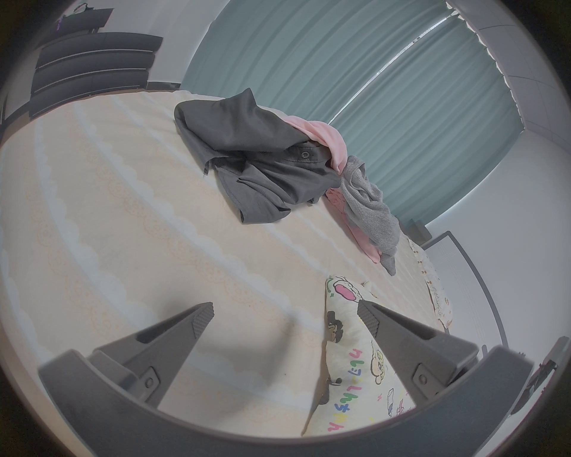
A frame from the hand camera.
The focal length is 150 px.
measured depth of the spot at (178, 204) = 13.0 cm.
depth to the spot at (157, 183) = 12.4 cm.
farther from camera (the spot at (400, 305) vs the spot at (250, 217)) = The spot at (400, 305).
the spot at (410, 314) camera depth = 34.5 cm.
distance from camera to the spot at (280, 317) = 13.1 cm.
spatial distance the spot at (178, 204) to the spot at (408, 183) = 188.8 cm.
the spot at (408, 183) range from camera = 131.0 cm.
